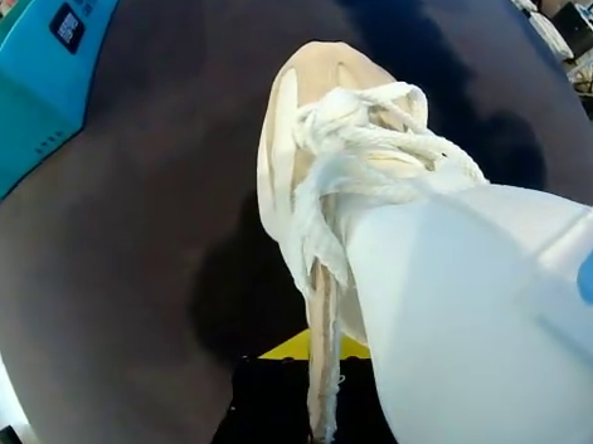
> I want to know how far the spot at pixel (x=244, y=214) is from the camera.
17.7 cm
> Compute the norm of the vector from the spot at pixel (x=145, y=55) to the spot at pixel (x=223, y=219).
20.2 cm
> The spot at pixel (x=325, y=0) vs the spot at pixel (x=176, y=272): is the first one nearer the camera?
no
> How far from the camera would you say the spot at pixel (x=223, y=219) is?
17.7 cm
